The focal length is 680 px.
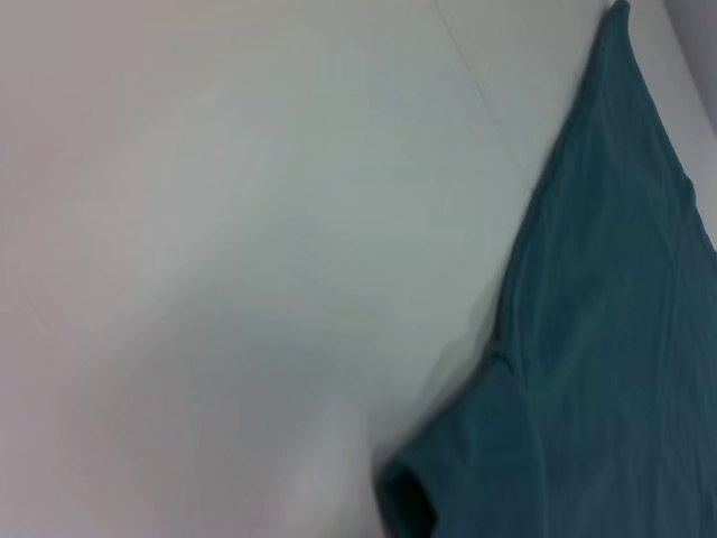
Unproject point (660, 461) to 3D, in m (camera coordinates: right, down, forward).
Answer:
(0.175, 0.107, 0.392)

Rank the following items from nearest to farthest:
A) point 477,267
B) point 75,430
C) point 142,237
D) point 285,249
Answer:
point 75,430 → point 142,237 → point 285,249 → point 477,267

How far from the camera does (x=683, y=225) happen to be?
0.569 m

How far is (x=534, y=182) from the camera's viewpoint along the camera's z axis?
35.3cm

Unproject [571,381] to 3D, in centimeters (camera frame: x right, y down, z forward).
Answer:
(10.1, 5.0, 31.6)

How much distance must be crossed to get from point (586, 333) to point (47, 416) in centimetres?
27.9

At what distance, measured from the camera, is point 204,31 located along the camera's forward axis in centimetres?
18.4

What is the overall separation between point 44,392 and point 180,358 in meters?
0.032

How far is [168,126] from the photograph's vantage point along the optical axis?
6.54 inches

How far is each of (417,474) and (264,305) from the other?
7.2 centimetres

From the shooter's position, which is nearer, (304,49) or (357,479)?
(357,479)

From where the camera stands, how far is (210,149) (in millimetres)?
175

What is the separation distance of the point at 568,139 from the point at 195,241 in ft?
0.959

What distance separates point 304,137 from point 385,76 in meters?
0.064

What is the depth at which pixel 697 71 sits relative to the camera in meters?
0.812

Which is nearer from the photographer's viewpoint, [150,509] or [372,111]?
[150,509]

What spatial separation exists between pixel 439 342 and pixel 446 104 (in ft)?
0.356

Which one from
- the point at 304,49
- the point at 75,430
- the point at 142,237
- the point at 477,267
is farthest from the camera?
the point at 477,267

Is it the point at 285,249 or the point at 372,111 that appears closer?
the point at 285,249

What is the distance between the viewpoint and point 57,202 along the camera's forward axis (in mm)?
138

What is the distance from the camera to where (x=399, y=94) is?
0.855 ft

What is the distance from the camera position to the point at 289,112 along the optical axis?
205 mm

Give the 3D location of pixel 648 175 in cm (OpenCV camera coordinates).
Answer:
(22.0, -7.3, 51.2)
